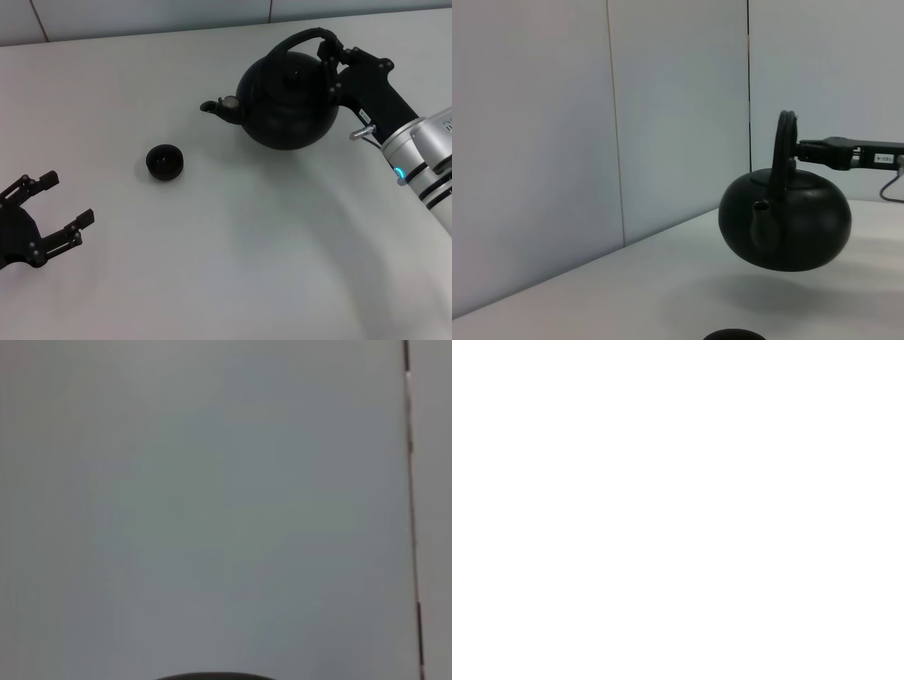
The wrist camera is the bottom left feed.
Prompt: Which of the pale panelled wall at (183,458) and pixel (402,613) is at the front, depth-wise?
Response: pixel (402,613)

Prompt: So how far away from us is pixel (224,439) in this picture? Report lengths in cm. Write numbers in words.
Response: forty-eight centimetres

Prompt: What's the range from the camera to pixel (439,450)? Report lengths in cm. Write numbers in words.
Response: forty-two centimetres

